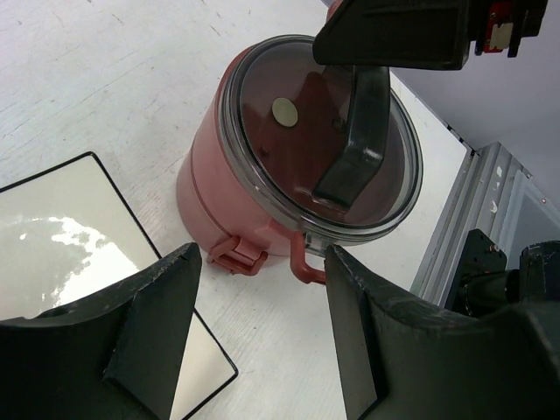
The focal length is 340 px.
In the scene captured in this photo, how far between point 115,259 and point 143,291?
199 mm

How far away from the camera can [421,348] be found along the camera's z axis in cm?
5.2

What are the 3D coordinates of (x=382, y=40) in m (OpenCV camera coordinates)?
(0.053, -0.083, 0.165)

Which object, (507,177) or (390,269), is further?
(507,177)

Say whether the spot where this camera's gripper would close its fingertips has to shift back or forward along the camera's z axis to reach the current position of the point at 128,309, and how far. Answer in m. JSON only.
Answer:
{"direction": "back", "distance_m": 0.069}

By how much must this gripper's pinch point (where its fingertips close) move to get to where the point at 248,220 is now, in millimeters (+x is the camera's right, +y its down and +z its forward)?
(-11, -12, 71)

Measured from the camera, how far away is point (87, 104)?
1.010 feet

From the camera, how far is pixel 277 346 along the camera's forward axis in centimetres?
31.6

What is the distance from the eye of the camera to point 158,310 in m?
0.099

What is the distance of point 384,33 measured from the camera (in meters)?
0.163

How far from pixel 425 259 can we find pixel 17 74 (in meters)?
0.467

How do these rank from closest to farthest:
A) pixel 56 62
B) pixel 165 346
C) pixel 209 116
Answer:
pixel 165 346 → pixel 209 116 → pixel 56 62

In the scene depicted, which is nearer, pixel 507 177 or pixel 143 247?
pixel 143 247

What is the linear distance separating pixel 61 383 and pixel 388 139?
0.766 feet

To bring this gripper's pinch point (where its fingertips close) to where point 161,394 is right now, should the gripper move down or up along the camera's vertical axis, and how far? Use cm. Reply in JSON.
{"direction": "down", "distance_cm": 3.7}

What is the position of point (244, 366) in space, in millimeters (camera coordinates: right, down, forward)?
(-25, 133, 298)

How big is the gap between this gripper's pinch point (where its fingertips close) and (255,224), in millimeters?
68

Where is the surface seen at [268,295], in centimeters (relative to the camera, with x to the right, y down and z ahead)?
(-0.5, 7.8, 32.6)

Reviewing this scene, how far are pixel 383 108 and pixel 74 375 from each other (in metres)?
0.183

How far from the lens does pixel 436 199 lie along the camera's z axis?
18.54 inches

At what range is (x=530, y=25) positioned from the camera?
0.132 metres

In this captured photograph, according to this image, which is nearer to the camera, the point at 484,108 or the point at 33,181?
the point at 33,181

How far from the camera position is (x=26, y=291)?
24.2 cm

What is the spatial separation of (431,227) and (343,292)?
1.277ft

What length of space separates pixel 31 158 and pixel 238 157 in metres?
0.201

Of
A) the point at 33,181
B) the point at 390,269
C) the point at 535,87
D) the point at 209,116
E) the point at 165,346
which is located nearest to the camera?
the point at 165,346

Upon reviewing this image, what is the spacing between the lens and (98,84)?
318mm
